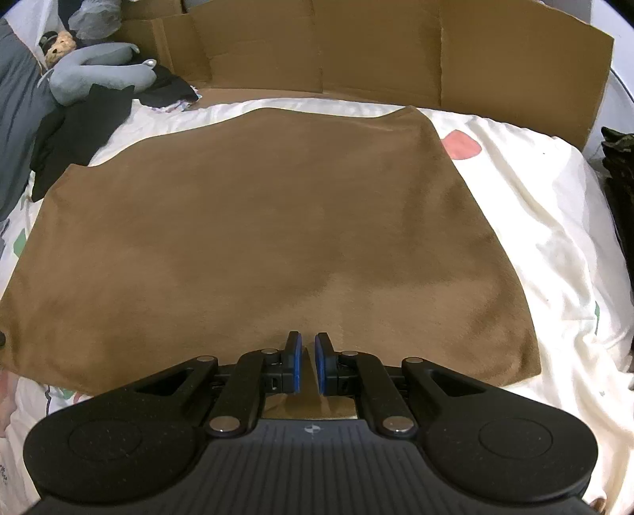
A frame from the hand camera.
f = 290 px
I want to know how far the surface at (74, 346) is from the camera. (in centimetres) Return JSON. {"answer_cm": 20.7}
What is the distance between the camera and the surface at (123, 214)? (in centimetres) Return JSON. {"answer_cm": 29.1}
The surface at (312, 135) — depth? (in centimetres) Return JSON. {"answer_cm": 31.5}
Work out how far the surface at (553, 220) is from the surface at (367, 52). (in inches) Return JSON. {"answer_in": 13.9}
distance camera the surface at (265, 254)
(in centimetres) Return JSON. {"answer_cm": 23.2}
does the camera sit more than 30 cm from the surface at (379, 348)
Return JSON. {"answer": false}
